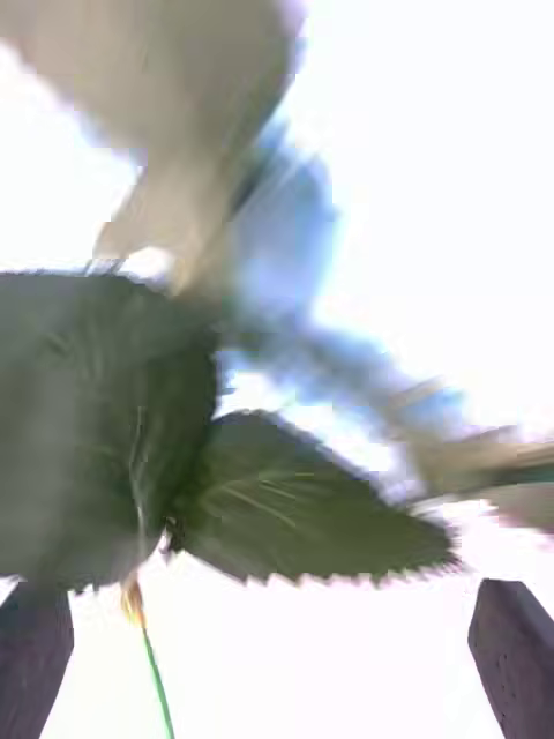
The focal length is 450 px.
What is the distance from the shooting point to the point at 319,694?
0.376m

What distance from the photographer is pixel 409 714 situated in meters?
0.346

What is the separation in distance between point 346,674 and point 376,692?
0.025 m

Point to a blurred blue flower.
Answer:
[289,243]

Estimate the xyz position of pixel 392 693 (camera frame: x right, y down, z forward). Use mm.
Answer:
(91, 250, 346)

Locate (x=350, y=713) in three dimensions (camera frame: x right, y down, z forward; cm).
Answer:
(6.2, 28.3, 36.9)

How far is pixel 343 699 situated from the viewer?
0.367 meters

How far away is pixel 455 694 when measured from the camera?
0.323 meters

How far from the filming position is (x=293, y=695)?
0.388 metres

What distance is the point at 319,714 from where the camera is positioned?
1.259 ft

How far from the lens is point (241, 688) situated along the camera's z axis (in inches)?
16.17

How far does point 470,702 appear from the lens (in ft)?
1.051
